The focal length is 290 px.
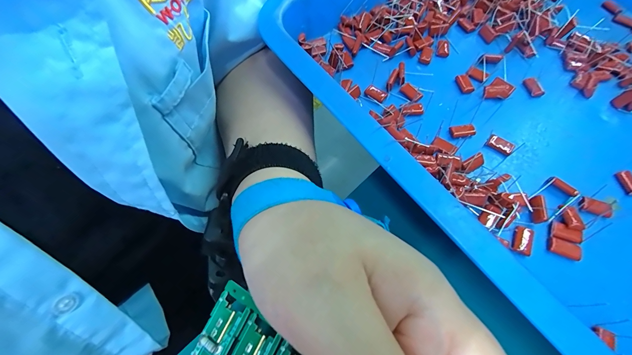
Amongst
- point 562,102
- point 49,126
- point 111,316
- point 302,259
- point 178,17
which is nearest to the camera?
point 302,259

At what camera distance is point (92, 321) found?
0.174 meters

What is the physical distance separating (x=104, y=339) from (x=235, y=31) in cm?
22.3

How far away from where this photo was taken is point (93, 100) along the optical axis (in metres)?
0.126

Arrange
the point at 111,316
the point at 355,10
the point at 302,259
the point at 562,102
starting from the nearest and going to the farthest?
the point at 302,259
the point at 111,316
the point at 562,102
the point at 355,10

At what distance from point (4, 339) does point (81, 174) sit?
3.42 inches

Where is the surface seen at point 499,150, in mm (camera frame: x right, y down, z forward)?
(122, -18, 196)

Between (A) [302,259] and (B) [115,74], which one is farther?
(B) [115,74]

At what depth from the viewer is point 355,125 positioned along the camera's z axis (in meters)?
0.166

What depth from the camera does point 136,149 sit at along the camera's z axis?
0.140 meters

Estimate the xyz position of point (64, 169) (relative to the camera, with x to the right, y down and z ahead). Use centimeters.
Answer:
(-11.7, -0.4, 13.7)

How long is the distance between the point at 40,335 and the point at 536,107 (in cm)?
33.6

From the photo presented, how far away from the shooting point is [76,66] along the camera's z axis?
4.73 inches

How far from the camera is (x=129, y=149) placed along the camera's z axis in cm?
13.9

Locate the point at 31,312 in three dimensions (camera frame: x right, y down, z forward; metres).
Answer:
(-0.143, 0.068, 0.148)

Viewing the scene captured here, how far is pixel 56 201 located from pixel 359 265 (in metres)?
0.148

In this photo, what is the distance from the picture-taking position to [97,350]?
184mm

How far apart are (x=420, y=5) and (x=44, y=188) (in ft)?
0.962

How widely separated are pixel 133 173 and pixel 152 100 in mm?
38

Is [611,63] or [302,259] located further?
[611,63]

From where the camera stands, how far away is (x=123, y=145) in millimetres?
137

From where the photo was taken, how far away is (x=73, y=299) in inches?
6.39

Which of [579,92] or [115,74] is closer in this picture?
[115,74]
